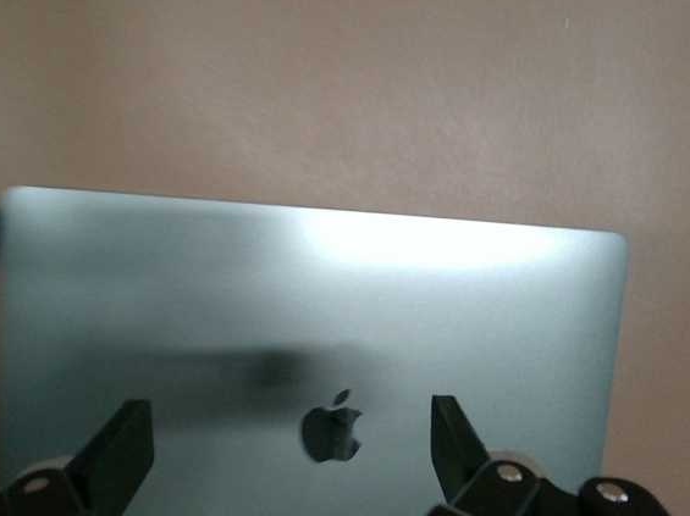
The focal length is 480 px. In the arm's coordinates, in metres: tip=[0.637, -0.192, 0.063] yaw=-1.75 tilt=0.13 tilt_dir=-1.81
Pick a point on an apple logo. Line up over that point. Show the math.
Apple logo: at (326, 427)
Where the gripper would land: (285, 344)
Gap right in the image ≈ 0.019 m
Gap up in the image ≈ -0.044 m
Image right, in the arm's axes = (cos(yaw), sin(yaw)) = (cos(-1.75), sin(-1.75)) = (-0.178, -0.984)
Image up, in the arm's axes = (-sin(yaw), cos(yaw)) = (0.984, -0.178)
Move = gap right * image right + gap up * image up = 0.019 * (-0.178, -0.984) + (-0.044) * (0.984, -0.178) = (-0.047, -0.011) m
Goal = tip + move = (0.637, -0.192) + (-0.047, -0.011) = (0.590, -0.203) m
Length of the move = sqrt((-0.047)^2 + (-0.011)^2) = 0.048 m
Lined up already (within 0.02 m)? 0.048 >= 0.02, so no
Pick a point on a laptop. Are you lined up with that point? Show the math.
Laptop: at (255, 320)
Where the gripper would land: (285, 344)
Gap right in the image ≈ -0.014 m
Gap up in the image ≈ 0.013 m
Image right, in the arm's axes = (cos(yaw), sin(yaw)) = (cos(-1.75), sin(-1.75)) = (-0.178, -0.984)
Image up, in the arm's axes = (-sin(yaw), cos(yaw)) = (0.984, -0.178)
Move = gap right * image right + gap up * image up = -0.014 * (-0.178, -0.984) + 0.013 * (0.984, -0.178) = (0.015, 0.011) m
Goal = tip + move = (0.637, -0.192) + (0.015, 0.011) = (0.652, -0.181) m
Length of the move = sqrt(0.015^2 + 0.011^2) = 0.019 m
Lined up (within 0.02 m)? 0.019 < 0.02, so yes
